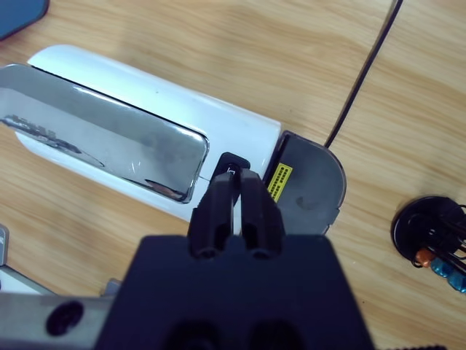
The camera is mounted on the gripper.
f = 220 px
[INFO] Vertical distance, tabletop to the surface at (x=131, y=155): 21.9 cm
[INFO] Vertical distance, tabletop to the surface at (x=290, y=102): 0.0 cm
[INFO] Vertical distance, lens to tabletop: 35.6 cm
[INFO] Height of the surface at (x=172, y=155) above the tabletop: 22.1 cm
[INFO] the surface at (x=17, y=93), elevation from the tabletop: 22.1 cm
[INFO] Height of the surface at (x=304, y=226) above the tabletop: 16.6 cm
